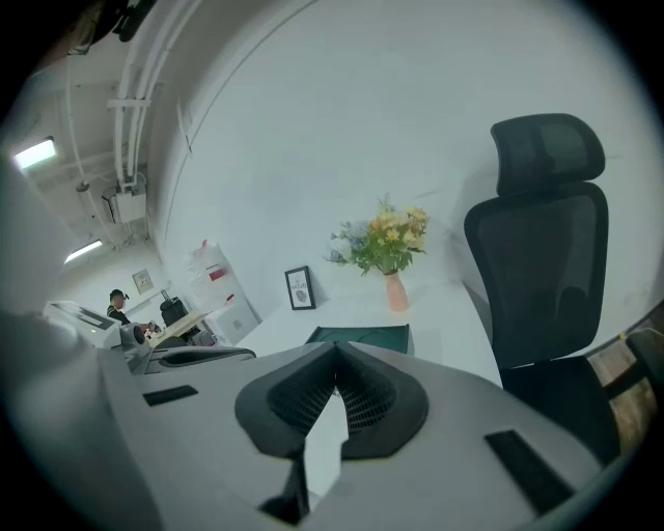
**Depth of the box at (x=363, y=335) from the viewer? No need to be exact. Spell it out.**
Three hundred thirty-one millimetres.

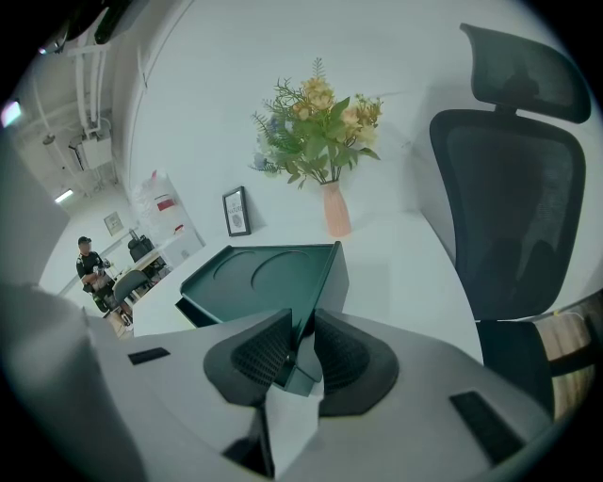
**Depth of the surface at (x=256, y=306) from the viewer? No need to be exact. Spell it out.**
One hundred thirty-four millimetres.

